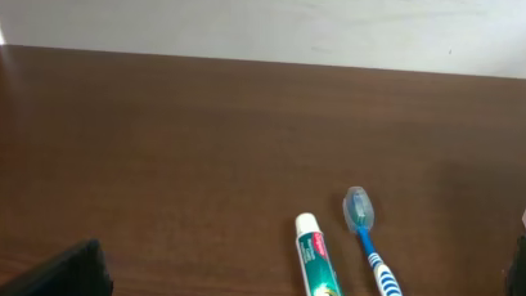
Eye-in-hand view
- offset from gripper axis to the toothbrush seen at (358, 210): right by 3.7 cm; down by 14.1 cm
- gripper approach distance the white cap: 17.1 cm
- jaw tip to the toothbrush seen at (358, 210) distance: 24.1 cm
